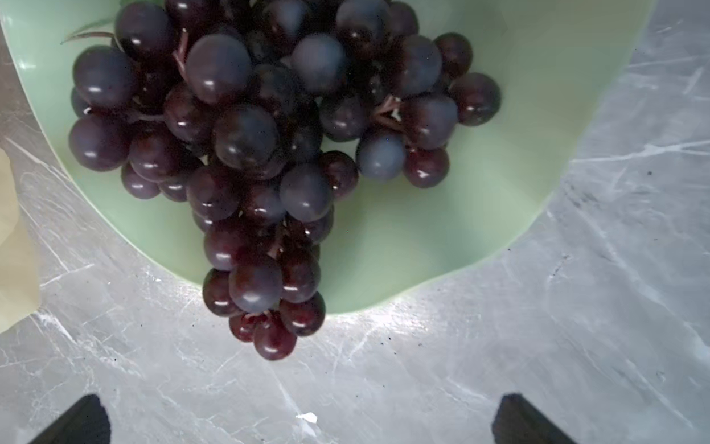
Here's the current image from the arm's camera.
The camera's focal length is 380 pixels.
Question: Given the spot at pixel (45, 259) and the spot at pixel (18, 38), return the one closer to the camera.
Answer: spot at pixel (18, 38)

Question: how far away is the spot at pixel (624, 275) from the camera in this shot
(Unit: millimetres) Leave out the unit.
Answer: 215

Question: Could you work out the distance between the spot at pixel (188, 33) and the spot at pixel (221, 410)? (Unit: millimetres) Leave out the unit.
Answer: 231

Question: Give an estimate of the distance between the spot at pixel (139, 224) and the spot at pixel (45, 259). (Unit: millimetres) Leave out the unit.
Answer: 136

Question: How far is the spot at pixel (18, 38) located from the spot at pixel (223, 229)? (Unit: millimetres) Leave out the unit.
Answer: 113

